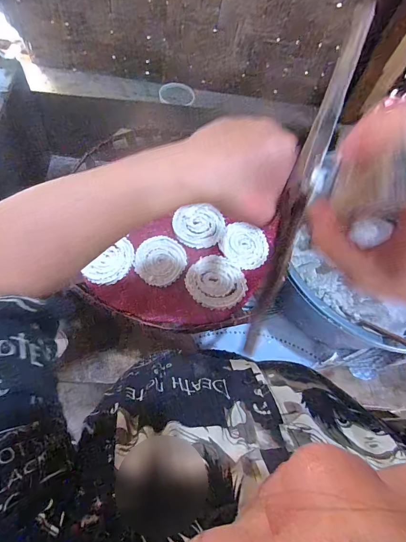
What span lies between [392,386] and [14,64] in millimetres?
958

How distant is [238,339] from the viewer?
692mm

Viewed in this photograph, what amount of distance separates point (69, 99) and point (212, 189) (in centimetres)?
60.1

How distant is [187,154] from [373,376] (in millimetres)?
645

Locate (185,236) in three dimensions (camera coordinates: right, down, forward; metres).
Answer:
(-0.032, -0.055, 0.527)

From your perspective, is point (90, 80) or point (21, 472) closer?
point (21, 472)

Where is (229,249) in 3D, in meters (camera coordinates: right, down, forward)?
(0.039, -0.033, 0.524)

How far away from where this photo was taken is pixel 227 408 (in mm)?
299

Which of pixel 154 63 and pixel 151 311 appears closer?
pixel 151 311

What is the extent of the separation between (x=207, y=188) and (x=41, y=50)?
0.831 meters

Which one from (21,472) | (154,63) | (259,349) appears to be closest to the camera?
(21,472)

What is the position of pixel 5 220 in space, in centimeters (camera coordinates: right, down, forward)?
(-13.0, -3.3, 20.0)

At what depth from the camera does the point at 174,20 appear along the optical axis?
0.719 metres

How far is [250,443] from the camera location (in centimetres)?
25.9

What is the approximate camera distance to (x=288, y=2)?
683mm

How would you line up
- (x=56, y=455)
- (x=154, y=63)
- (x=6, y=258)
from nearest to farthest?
(x=56, y=455) → (x=6, y=258) → (x=154, y=63)

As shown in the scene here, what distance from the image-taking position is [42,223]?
0.209m

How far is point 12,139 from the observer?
1.872 feet

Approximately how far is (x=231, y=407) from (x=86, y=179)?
0.232 meters

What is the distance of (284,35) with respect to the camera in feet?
2.433

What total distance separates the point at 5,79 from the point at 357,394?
0.896 metres

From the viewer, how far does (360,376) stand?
0.693 metres
